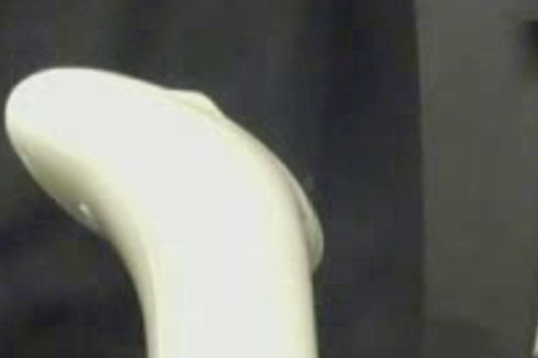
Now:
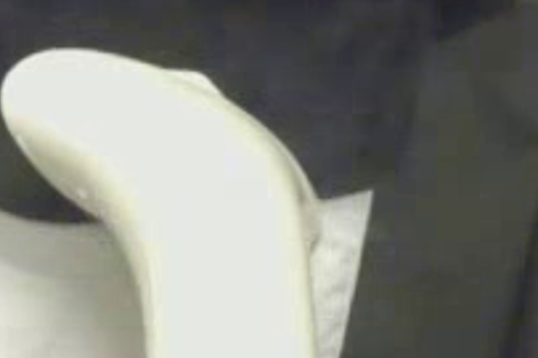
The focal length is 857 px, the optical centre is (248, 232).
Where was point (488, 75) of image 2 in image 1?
out of view
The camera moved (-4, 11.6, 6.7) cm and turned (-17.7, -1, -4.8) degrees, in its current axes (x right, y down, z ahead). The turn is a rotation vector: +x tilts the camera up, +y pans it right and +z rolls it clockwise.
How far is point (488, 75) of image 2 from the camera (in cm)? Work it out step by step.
In image 1: out of view, so can't triangulate
Estimated depth ≈ 88.6 cm
